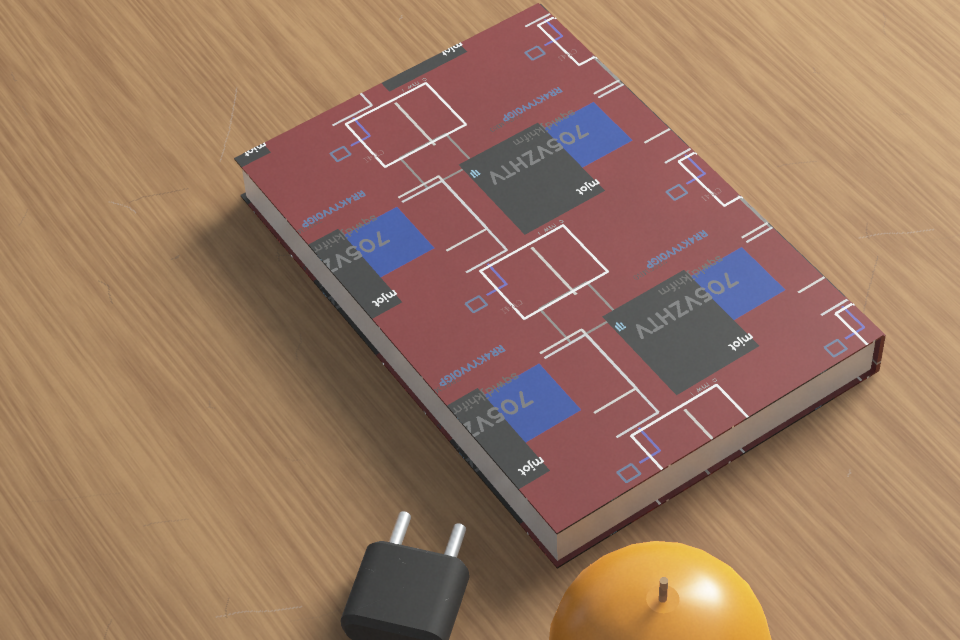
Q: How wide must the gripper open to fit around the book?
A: about 14.1 cm
